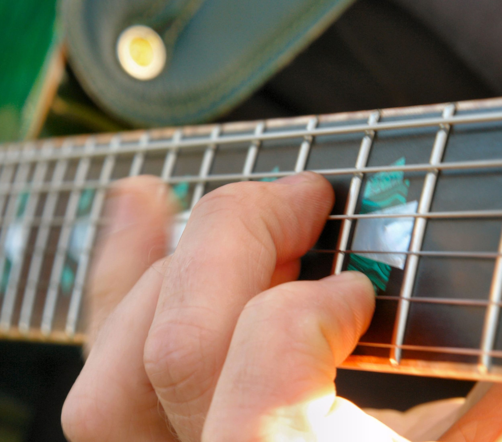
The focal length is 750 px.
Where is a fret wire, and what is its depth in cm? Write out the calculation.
Position in the image: (418, 237)
Edge pixels: (392, 361), (450, 104)
Size in pixels = sqrt((450 - 392)^2 + (361 - 104)^2) = 263 px
Physical size: about 4.8 cm
Distance = focal length * physical size / size in pixels = 750 * 4.8 / 263 = 13.7 cm
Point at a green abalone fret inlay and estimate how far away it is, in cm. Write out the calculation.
Position in the image: (77, 241)
Edge pixels: (64, 295), (89, 189)
Size in pixels = sqrt((89 - 64)^2 + (295 - 189)^2) = 109 px
Physical size: about 3.1 cm
Distance = focal length * physical size / size in pixels = 750 * 3.1 / 109 = 21.3 cm
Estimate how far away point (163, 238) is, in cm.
18.0
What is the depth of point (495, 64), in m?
0.179
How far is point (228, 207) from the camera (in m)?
0.141
